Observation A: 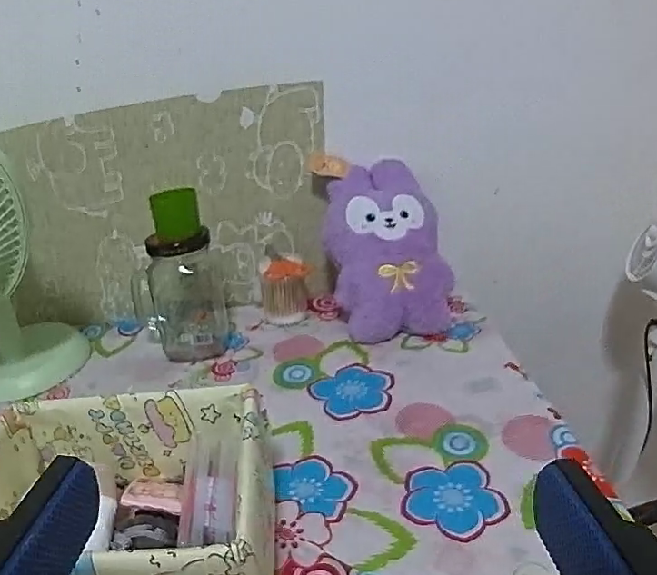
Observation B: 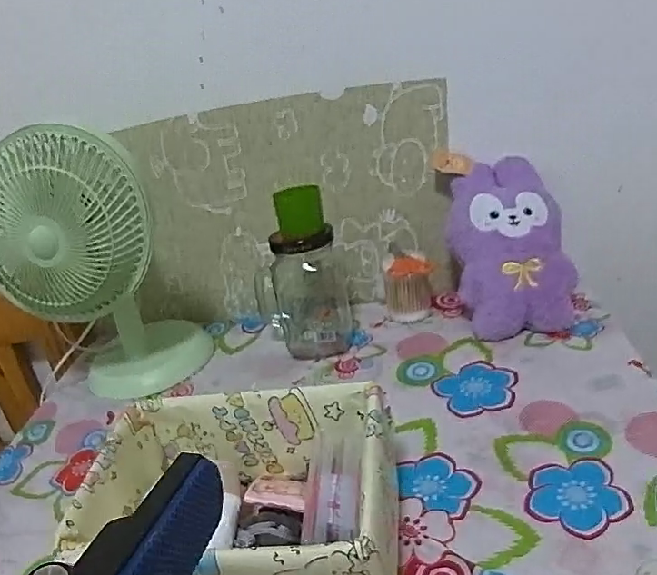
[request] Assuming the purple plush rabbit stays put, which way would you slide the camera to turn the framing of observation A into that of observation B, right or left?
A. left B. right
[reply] A
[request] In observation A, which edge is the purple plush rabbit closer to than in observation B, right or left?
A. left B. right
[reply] A
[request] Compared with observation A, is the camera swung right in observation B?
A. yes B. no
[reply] B
